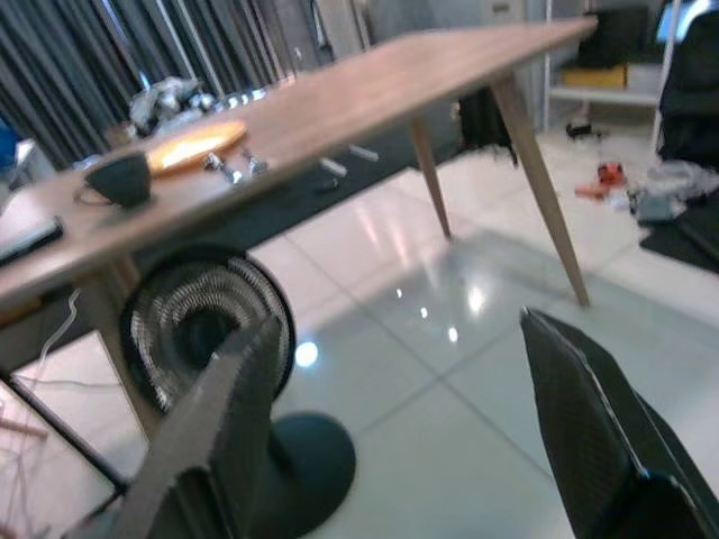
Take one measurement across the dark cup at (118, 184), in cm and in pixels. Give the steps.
Actual size ≈ 6.7 cm
Edge pixels: (99, 192), (149, 173)
Apparent size = √((149 − 99)² + (192 − 173)²) = 53 px
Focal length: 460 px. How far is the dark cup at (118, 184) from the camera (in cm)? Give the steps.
Depth = focal length × actual size ÷ apparent size = 460 × 6.7 ÷ 53 = 58.2 cm
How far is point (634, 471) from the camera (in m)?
0.065
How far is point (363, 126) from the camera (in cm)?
61.7
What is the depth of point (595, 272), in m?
1.196
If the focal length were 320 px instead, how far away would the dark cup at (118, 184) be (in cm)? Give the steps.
Depth = focal length × actual size ÷ apparent size = 320 × 6.7 ÷ 53 = 40.5 cm
